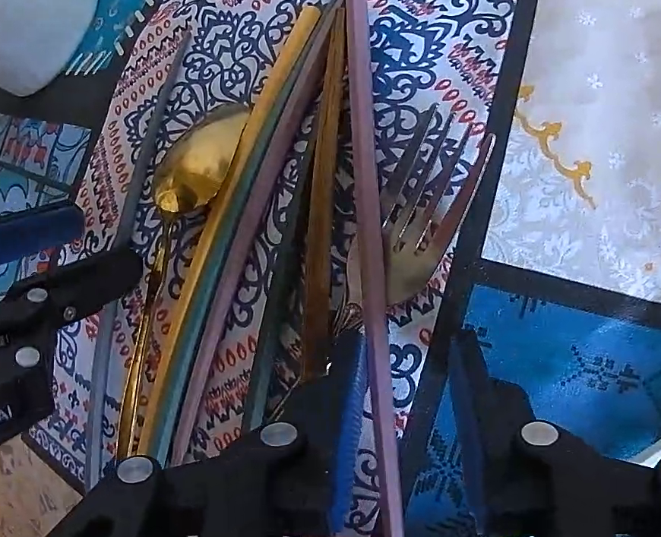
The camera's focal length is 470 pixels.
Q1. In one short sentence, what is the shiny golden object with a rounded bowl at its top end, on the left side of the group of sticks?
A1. It is a spoon.

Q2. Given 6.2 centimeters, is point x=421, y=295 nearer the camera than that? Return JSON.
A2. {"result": false}

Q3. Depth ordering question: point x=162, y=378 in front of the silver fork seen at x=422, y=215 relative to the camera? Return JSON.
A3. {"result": false}

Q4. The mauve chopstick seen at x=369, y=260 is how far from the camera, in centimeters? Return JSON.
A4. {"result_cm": 12.8}

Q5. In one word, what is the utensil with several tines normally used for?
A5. Eating

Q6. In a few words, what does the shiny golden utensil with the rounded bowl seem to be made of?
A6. Gold-coloured metal

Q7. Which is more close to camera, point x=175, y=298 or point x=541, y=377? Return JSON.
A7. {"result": "point x=541, y=377"}

